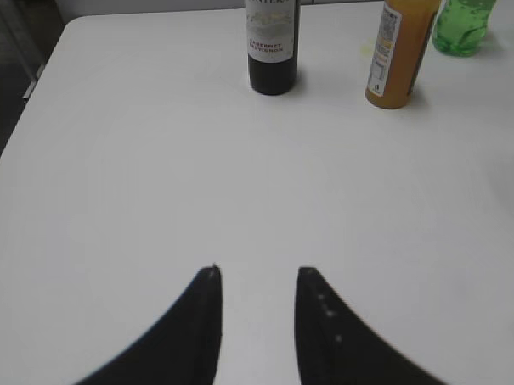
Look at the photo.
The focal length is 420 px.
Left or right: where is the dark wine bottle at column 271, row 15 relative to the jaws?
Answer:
Looks like right.
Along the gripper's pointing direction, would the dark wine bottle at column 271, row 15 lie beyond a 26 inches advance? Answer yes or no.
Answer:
no
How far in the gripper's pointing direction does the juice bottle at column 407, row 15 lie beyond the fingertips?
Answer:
It's 0.340 meters.
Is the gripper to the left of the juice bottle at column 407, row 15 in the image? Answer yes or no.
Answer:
yes
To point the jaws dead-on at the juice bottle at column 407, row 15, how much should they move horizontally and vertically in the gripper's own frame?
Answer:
It's 0.148 meters to the right and 0.086 meters up in the gripper's frame.
